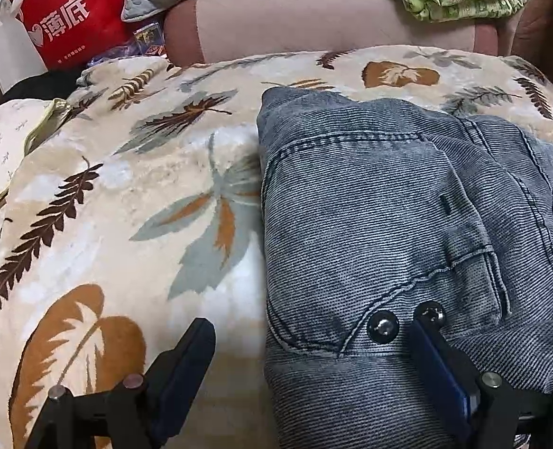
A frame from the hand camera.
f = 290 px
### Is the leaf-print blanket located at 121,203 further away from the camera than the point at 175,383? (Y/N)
Y

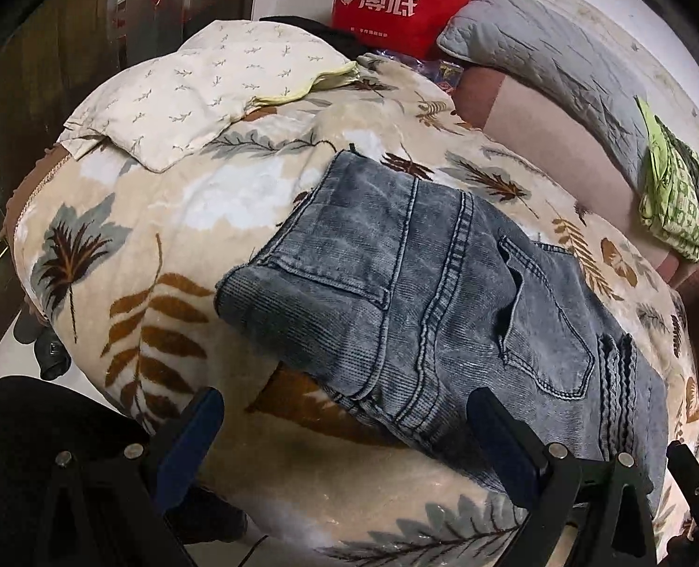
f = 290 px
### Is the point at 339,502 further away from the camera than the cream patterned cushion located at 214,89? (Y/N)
N

